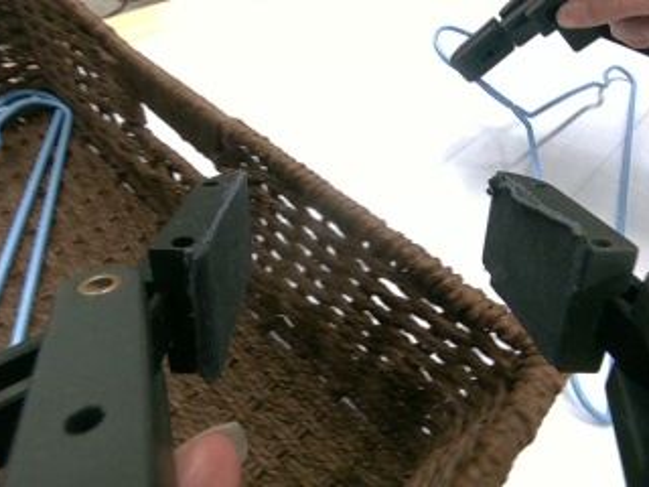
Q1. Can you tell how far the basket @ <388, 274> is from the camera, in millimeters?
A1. Approx. 151 millimeters.

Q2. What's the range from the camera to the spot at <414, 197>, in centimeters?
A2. Approx. 32.1 centimeters.

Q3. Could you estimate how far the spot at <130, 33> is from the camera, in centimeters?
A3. Approx. 46.6 centimeters.

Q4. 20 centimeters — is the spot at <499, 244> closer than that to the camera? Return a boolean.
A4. True

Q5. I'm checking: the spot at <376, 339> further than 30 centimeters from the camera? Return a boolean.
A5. False

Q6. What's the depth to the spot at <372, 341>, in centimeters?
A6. Approx. 17.5 centimeters.

